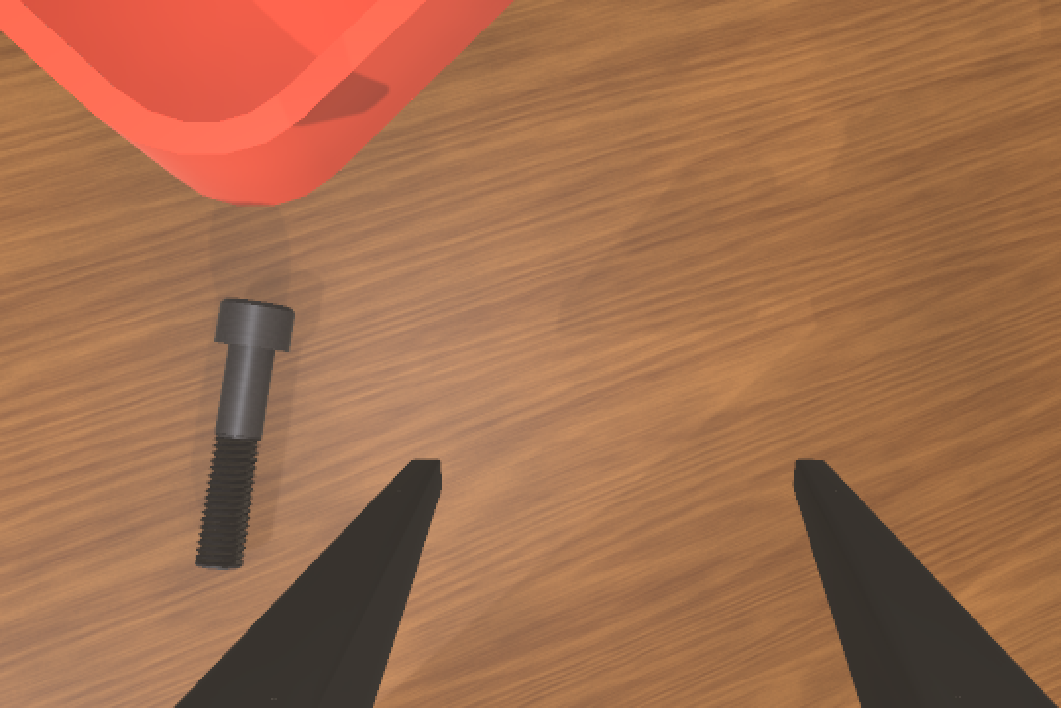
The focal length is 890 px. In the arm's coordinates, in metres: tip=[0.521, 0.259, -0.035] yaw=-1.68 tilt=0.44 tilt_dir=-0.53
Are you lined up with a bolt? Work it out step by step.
Bolt: at (240, 423)
Where the gripper would land: (571, 450)
Error right in the picture: about -0.073 m
Error up in the picture: about 0.008 m
Picture right, in the arm's axes = (cos(yaw), sin(yaw)) = (cos(-1.68), sin(-1.68)) = (-0.109, -0.994)
Picture up, in the arm's axes = (-sin(yaw), cos(yaw)) = (0.994, -0.109)
Move = error right * picture right + error up * picture up = -0.073 * (-0.109, -0.994) + 0.008 * (0.994, -0.109) = (0.016, 0.072) m
Target = tip + move = (0.521, 0.259) + (0.016, 0.072) = (0.537, 0.331) m
Distance to move = sqrt(0.016^2 + 0.072^2) = 0.074 m
Lined up (within 0.02 m)? 0.074 >= 0.02, so no
